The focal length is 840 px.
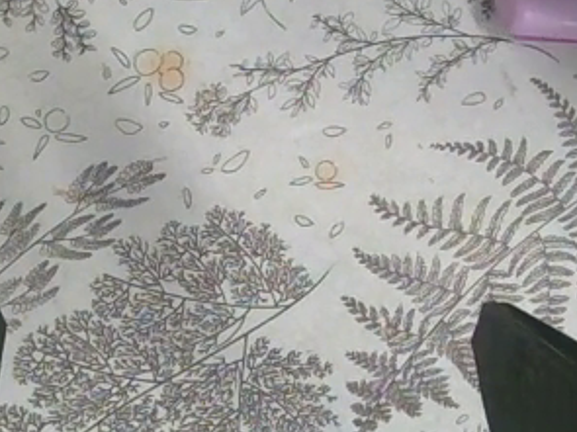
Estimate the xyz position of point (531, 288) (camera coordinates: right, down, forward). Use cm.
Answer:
(8.9, 2.7, 31.6)

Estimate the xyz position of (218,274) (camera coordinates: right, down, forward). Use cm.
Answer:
(-2.5, 2.1, 29.8)

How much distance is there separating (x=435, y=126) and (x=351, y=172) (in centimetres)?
3.4

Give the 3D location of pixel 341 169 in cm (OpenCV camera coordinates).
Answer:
(1.8, -1.7, 29.9)

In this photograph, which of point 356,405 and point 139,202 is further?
point 356,405

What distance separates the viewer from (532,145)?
1.009 ft

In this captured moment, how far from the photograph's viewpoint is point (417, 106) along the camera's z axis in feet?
0.982

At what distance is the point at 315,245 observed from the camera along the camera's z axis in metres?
0.301

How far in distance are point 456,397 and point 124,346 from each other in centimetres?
12.5

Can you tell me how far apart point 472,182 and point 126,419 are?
0.151 meters

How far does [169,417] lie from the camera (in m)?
0.303

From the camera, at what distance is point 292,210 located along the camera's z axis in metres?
0.298

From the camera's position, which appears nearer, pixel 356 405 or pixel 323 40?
pixel 323 40

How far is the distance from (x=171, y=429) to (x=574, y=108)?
18.6 cm

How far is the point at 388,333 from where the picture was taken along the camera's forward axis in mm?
310

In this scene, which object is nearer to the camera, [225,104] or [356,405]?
[225,104]

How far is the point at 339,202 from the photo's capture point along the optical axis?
0.985ft

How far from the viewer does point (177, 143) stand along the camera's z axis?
0.948 ft

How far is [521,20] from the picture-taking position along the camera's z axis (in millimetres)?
290

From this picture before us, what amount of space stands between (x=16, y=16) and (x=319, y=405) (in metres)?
0.173

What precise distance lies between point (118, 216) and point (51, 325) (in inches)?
1.78
